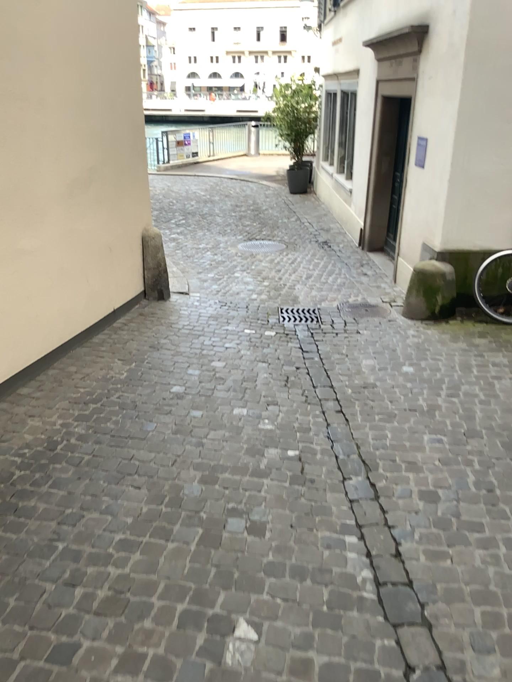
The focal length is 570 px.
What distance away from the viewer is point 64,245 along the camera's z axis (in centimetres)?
395

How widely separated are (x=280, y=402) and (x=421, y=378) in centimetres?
105

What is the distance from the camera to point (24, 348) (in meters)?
3.65

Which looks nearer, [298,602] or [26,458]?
[298,602]

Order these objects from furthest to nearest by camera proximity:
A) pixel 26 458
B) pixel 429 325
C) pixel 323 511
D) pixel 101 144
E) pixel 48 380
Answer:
pixel 429 325
pixel 101 144
pixel 48 380
pixel 26 458
pixel 323 511

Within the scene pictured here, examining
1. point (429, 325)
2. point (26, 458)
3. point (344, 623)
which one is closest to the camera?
point (344, 623)

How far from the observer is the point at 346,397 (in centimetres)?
364

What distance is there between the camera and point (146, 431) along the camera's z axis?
3.12m

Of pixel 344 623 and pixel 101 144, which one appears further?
pixel 101 144

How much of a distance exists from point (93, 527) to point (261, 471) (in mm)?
848

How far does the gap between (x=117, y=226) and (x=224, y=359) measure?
1576mm

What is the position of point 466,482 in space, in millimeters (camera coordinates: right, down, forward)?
(1006, 707, 2693)

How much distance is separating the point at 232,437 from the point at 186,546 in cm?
91

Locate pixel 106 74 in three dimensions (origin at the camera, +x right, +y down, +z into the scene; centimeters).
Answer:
(-115, -201, 439)

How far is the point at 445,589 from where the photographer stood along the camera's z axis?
2068 mm

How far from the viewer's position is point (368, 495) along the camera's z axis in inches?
104

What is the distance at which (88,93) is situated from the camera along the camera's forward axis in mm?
4133

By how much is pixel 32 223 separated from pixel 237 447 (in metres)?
1.92

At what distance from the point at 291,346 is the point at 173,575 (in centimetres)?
259

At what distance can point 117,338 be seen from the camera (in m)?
4.44

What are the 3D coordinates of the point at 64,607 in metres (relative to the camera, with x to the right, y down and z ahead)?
(-0.65, 0.93, 1.92)

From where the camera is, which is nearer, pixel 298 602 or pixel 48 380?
pixel 298 602

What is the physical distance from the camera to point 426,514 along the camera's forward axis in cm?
248
